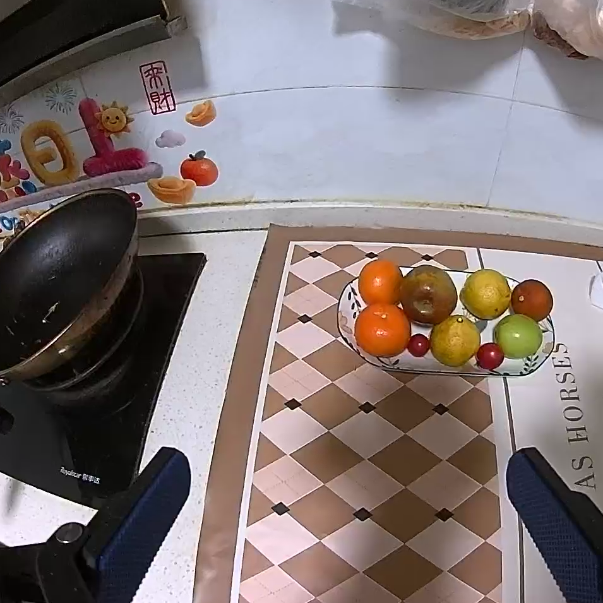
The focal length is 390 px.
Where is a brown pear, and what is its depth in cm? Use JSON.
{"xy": [429, 295], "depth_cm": 39.8}
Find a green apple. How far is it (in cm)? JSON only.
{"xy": [518, 334], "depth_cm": 41.2}
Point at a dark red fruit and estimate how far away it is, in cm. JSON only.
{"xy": [531, 298], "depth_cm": 42.5}
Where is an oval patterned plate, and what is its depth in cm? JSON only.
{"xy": [533, 364], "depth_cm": 42.1}
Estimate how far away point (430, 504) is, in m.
0.360
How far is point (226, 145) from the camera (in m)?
0.486
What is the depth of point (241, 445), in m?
0.401
